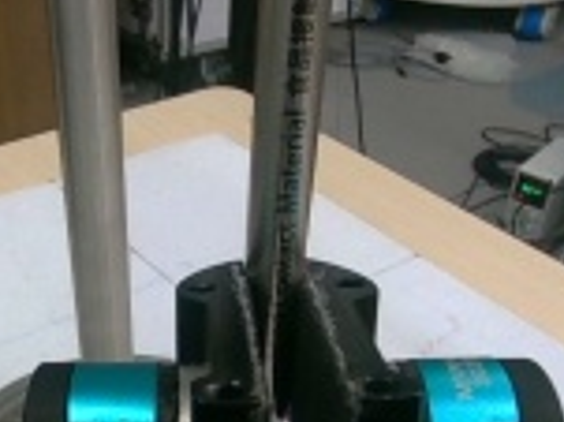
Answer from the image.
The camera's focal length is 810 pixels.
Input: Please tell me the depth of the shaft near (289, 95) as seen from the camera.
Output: Roughly 9.6 centimetres from the viewpoint.
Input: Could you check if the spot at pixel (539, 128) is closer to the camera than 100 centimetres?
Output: No
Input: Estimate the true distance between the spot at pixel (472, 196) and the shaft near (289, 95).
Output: They're about 189.3 centimetres apart.
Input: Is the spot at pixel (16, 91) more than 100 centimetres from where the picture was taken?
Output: Yes
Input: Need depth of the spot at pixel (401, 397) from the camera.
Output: Its depth is about 7.9 centimetres.
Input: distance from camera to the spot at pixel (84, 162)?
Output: 24.5 centimetres or so.
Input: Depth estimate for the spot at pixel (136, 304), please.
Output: The spot at pixel (136, 304) sits about 41.6 centimetres away.
